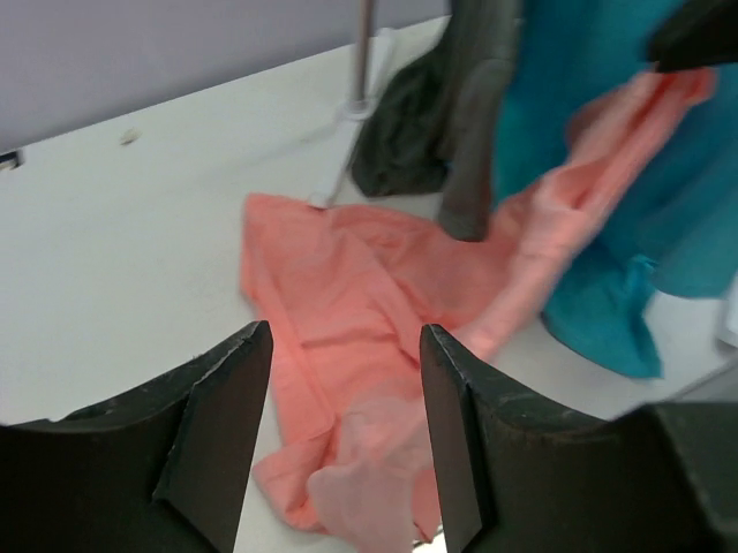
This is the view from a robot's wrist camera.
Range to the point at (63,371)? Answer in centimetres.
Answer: 52.3
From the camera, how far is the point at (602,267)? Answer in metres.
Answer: 0.567
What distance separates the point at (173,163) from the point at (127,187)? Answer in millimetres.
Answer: 73
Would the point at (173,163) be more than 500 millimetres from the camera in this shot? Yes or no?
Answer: yes
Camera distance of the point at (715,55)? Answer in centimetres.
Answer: 18.1
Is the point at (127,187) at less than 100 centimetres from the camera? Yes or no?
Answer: yes
